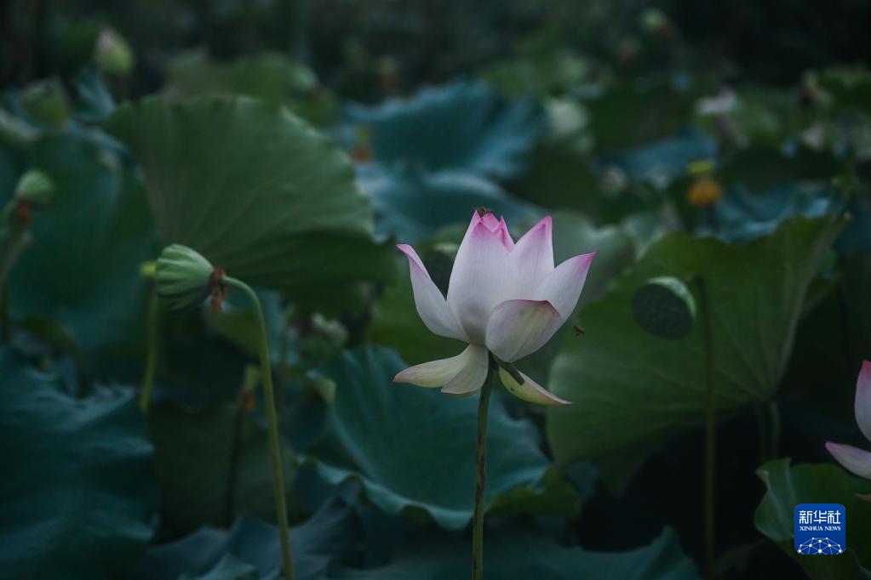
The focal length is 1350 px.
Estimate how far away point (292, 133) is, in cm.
177.6
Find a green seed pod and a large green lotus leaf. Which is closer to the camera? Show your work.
Green seed pod: pixel (183, 276), depth ≈ 136.2 cm
Large green lotus leaf: pixel (673, 373), depth ≈ 162.1 cm
Depths: 136.2 < 162.1
Answer: green seed pod
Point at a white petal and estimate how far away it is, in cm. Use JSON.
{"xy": [479, 280], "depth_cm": 120.7}
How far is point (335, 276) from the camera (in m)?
1.841
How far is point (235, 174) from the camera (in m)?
1.762
